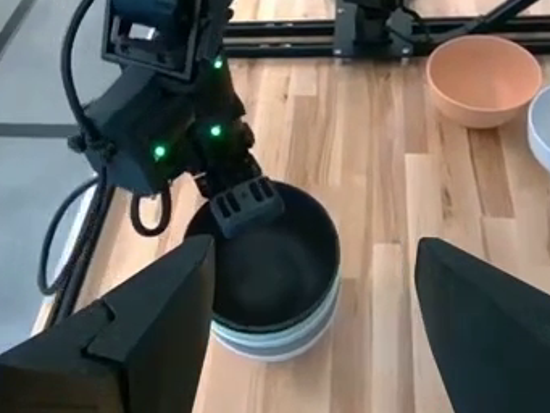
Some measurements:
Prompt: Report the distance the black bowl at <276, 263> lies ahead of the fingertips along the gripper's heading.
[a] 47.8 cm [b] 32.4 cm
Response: b

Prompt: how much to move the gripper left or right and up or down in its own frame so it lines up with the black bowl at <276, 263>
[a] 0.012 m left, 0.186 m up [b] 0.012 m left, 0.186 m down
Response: b

